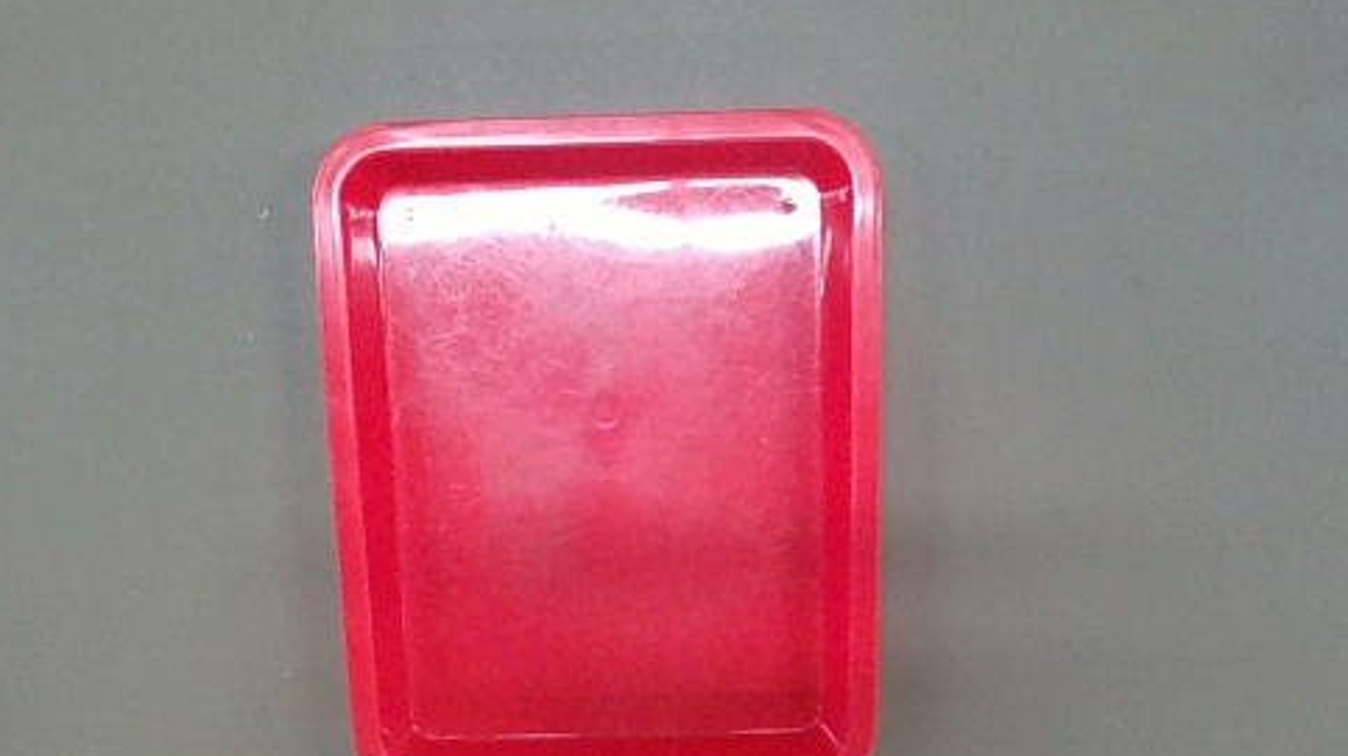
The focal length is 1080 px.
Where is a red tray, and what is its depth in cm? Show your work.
Position in the image: (604, 458)
Opposite edges: (333, 463), (877, 451)
Size in the image = sqrt((877 - 333)^2 + (463 - 451)^2) = 544 px
Physical size: about 26.3 cm
Depth = focal length * physical size / size in the image = 1080 * 26.3 / 544 = 52.2 cm
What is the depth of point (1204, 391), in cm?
54.0
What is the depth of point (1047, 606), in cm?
56.1
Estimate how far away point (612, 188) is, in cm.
52.5
